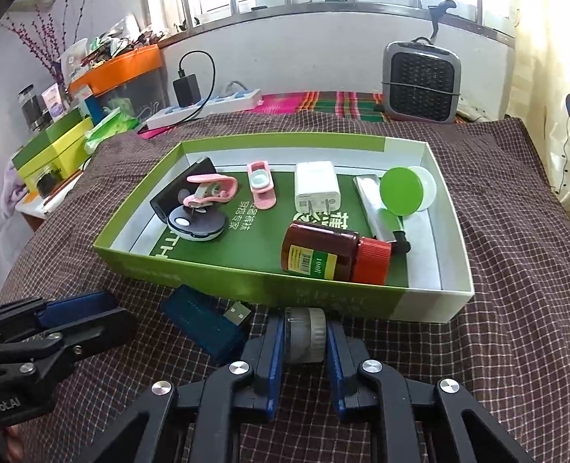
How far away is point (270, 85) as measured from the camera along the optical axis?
548 mm

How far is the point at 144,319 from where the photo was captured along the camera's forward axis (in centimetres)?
14.4

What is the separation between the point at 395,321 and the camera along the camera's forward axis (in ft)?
0.403

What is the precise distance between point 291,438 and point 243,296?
0.079m

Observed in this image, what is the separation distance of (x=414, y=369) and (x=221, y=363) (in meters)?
0.100

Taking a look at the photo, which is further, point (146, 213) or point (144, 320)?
point (146, 213)

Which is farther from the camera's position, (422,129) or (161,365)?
(422,129)

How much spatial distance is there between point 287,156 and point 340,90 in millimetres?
399

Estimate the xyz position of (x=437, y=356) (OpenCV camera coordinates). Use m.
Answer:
(0.080, 0.064, 0.105)

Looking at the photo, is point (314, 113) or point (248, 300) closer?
point (248, 300)

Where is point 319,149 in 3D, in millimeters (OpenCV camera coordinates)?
(30, -73, 217)

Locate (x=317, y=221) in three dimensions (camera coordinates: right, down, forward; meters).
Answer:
(0.023, -0.007, 0.182)

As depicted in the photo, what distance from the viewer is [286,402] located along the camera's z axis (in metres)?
0.102

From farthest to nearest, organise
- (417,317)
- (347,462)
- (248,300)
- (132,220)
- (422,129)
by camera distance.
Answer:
(422,129), (132,220), (248,300), (417,317), (347,462)

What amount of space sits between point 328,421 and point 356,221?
130 mm

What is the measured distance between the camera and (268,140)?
0.223 m

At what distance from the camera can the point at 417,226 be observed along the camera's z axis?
0.167m

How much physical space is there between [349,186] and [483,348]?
0.512 ft

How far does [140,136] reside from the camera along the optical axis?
0.393 meters

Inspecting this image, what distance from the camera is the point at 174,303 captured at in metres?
0.137

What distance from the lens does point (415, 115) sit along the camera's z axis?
31.3 cm

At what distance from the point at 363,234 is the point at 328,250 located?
0.173 ft

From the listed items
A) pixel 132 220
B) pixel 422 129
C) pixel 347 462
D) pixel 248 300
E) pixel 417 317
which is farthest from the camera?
pixel 422 129
